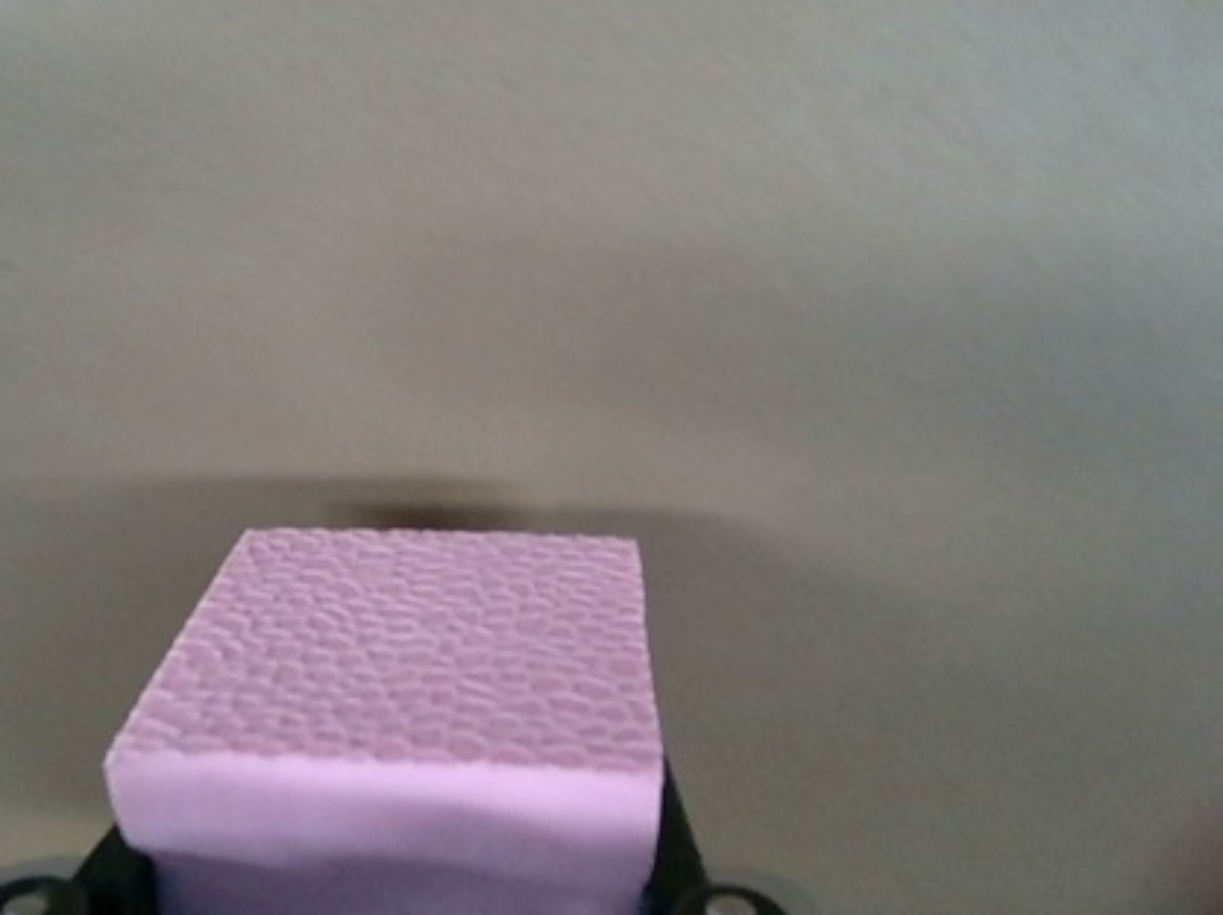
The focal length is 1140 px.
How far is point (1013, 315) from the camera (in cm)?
20.2
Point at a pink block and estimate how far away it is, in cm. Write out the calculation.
Position in the image: (382, 769)
Edges: (115, 815), (658, 815)
Size in pixels = 658 - 115 = 543 px
True size ≈ 5.7 cm
Distance = focal length × true size / size in pixels = 1140 × 5.7 / 543 = 12.0 cm
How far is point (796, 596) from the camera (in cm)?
21.4
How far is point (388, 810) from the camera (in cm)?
11.6
